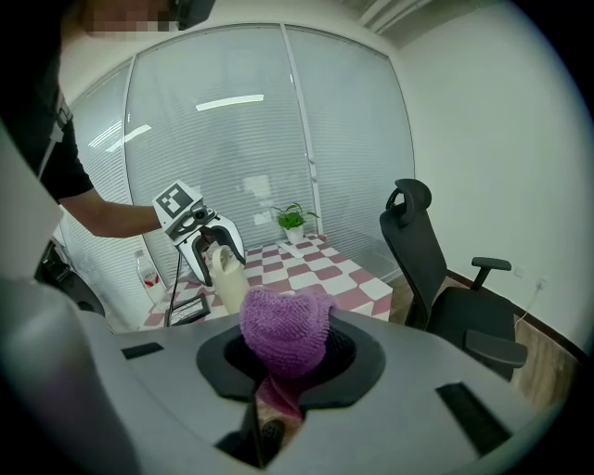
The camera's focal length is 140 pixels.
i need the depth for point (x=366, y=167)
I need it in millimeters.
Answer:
about 898 millimeters
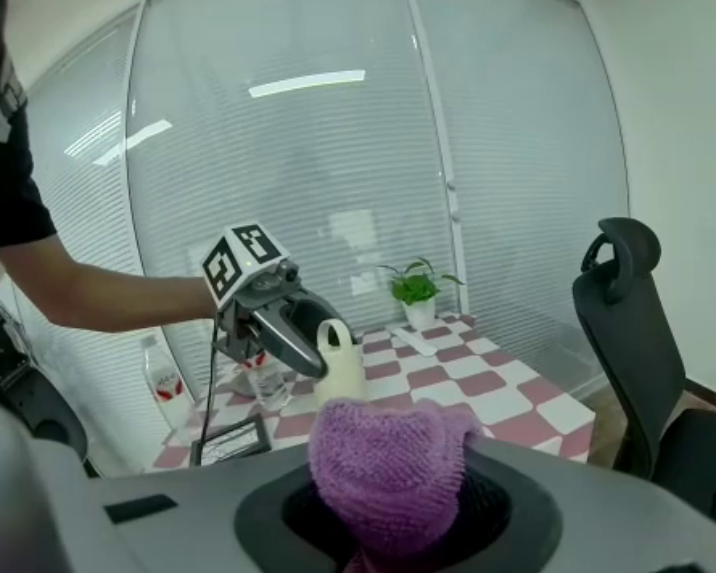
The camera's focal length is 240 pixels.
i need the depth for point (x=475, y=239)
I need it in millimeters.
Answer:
about 802 millimeters
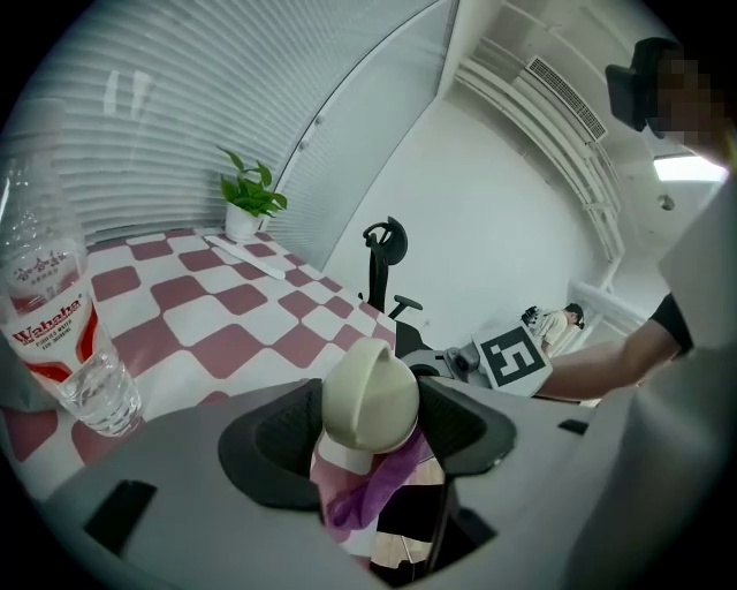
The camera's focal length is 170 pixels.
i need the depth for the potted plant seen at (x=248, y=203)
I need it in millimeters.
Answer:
about 342 millimeters
